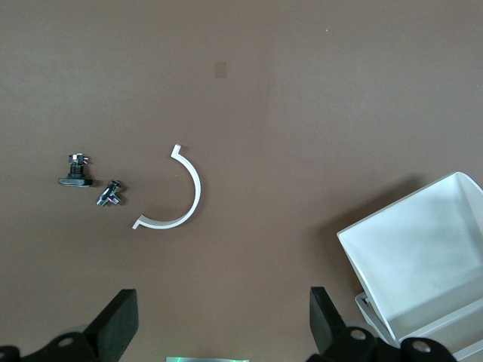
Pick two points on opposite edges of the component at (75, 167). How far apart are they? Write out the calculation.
True span ≈ 6.3 cm
Opposite edges: (75, 154), (75, 185)
Apparent span = 185 − 154 = 31 px
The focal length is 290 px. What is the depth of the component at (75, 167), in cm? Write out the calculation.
Distance = focal length × true span ÷ apparent span = 290 × 6.3 ÷ 31 = 58.9 cm
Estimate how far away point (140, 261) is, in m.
0.63
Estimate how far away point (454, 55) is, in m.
0.57
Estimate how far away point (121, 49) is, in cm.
55.3
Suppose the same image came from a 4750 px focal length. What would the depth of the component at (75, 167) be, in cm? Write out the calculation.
Distance = focal length × true span ÷ apparent span = 4750 × 6.3 ÷ 31 = 965.3 cm
